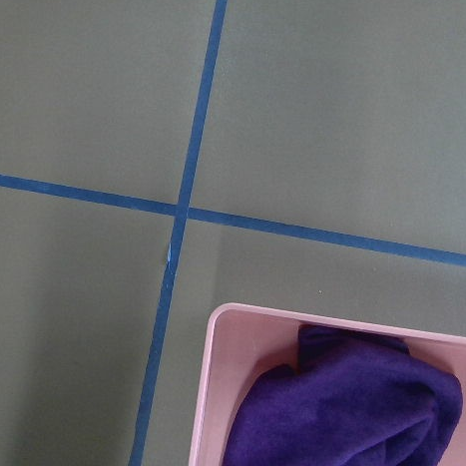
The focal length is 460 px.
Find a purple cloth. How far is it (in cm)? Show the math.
Position in the image: (362, 405)
Opposite edges: (246, 396), (461, 396)
Size in the image = 461 - 246 = 215 px
Actual size: about 17.1 cm
Distance from the camera = focal length * actual size / size in the image = 460 * 17.1 / 215 = 36.6 cm
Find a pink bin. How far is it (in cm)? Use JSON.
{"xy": [251, 340], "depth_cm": 38.6}
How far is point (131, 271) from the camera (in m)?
0.396
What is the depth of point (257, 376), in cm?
38.2
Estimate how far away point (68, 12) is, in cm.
42.5
